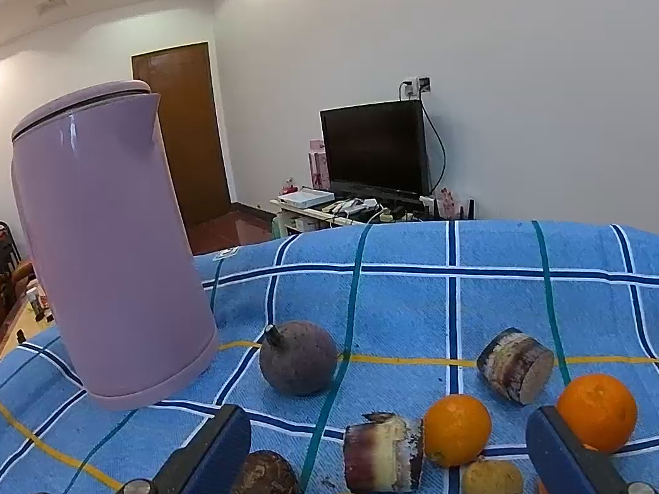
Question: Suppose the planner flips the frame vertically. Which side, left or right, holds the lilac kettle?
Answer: left

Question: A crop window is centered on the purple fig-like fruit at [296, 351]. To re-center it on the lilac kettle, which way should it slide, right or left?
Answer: left

